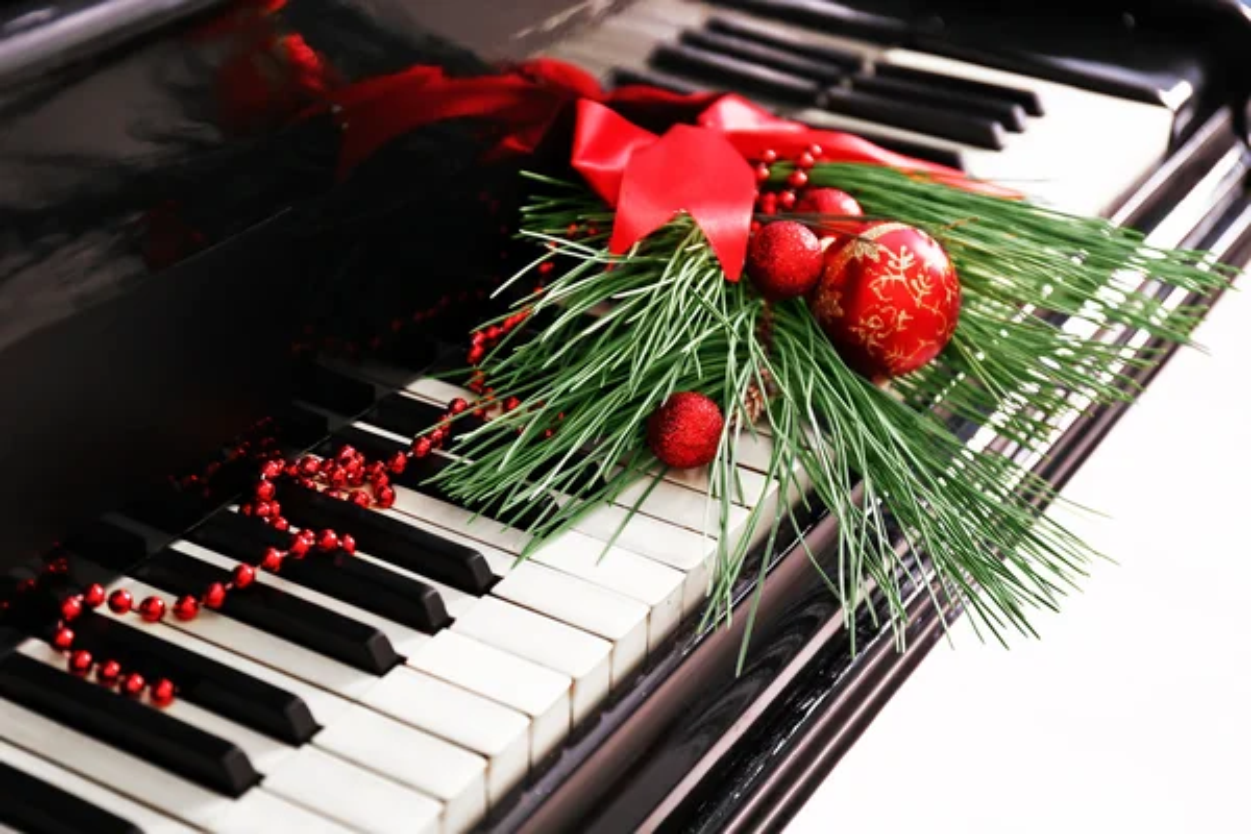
From the image, the width of the gold patterned red bauble at pixel (887, 299) is estimated at 2.3 inches.
Measured along its longest side, the black piano key at pixel (276, 614) is about 3.5 inches.
Measured in 3D, the distance from the black piano key at pixel (276, 614) to the gold patterned red bauble at pixel (887, 299) is 10.4 inches.
